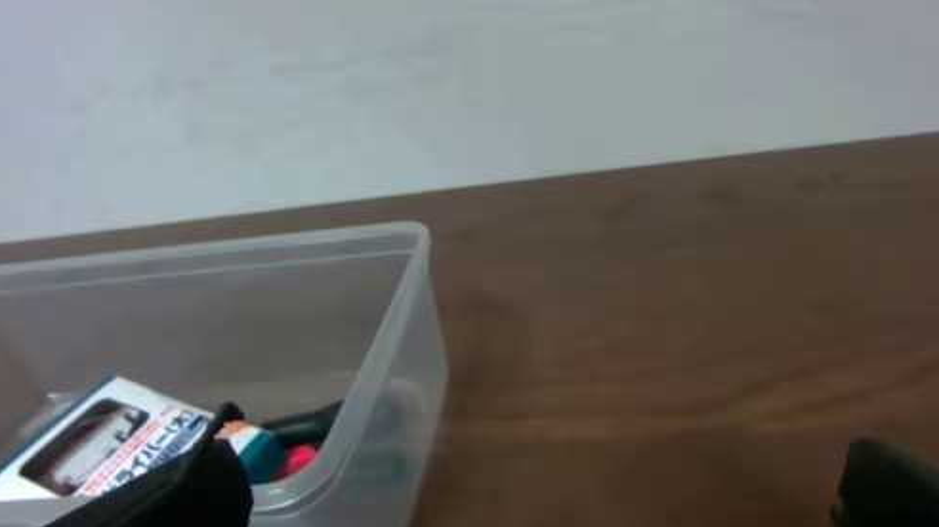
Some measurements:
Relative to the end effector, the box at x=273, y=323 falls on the left.
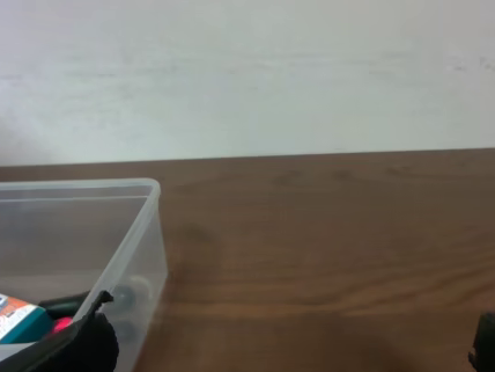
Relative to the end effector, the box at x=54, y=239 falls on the left.
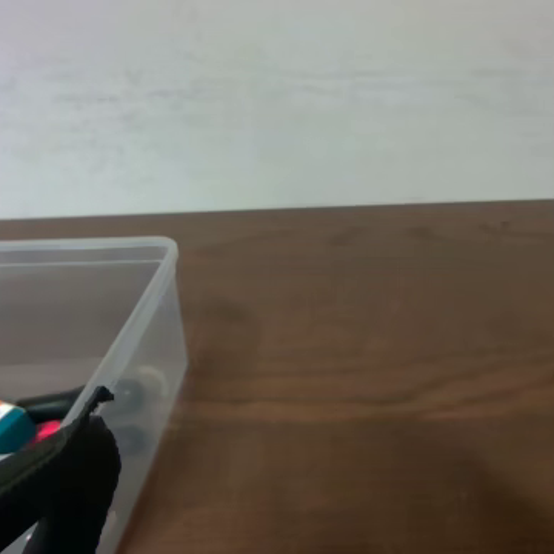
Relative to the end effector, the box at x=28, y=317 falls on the left.
